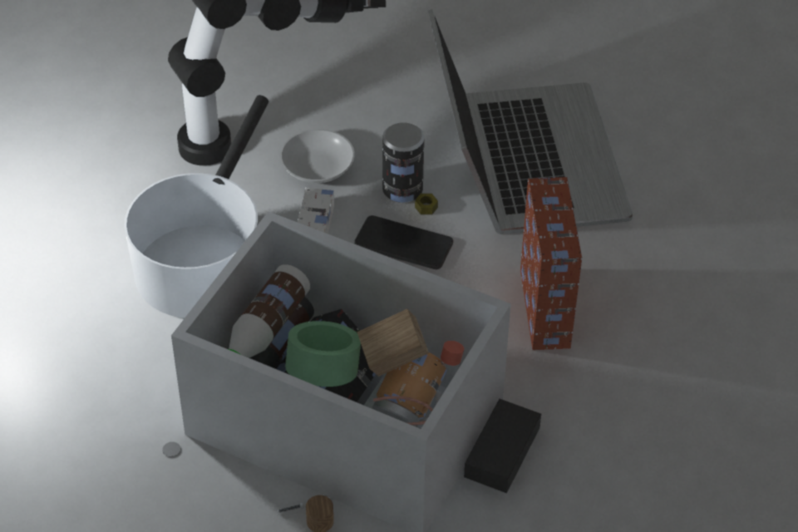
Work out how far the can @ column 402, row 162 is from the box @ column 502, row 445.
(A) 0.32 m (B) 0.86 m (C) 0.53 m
C
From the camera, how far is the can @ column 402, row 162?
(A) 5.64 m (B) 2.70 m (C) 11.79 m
B
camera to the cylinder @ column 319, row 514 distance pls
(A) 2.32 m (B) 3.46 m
A
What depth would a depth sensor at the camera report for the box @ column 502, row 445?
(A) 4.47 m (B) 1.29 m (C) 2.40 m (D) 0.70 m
C
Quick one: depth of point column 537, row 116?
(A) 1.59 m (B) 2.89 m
B
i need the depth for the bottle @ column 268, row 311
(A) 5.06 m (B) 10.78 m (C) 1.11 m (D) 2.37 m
D
